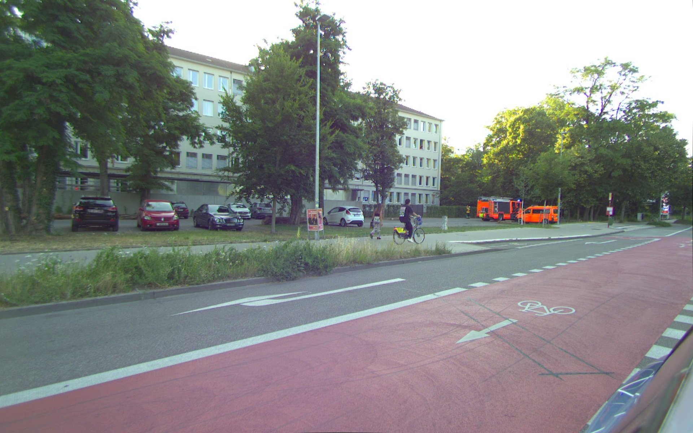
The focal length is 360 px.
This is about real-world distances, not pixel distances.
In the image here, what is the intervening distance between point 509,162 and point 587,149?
50.3ft

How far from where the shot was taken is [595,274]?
8584 mm

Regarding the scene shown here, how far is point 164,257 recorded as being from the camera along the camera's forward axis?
6.56 metres

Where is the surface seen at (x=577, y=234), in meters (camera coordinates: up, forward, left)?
(-1.35, 22.60, -14.85)

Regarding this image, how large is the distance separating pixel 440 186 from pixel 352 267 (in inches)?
2447

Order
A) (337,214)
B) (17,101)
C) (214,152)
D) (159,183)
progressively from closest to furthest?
(17,101) < (337,214) < (159,183) < (214,152)

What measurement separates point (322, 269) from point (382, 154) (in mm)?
33914

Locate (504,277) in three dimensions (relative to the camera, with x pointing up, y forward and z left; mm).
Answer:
(-1448, 8319, -3764)

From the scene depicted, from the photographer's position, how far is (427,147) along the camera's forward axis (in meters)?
66.1

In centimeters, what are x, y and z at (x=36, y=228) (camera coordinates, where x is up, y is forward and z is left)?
(-59, 1323, 1127)

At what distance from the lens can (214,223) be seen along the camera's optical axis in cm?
1895

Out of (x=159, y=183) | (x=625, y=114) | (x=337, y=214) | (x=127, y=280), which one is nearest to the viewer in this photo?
(x=127, y=280)

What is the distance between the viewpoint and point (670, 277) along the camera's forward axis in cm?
832

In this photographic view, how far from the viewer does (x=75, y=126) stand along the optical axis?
13407mm

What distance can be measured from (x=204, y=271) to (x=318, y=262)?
268 cm

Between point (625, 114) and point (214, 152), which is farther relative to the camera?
point (625, 114)

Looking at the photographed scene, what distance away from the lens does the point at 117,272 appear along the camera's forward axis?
6598 mm

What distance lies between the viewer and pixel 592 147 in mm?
48874

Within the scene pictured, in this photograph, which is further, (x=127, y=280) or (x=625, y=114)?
(x=625, y=114)

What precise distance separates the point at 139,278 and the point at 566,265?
10.7 m

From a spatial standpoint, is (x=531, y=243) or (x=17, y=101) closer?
(x=17, y=101)

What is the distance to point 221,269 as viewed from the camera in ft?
24.2

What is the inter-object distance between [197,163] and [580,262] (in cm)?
4196
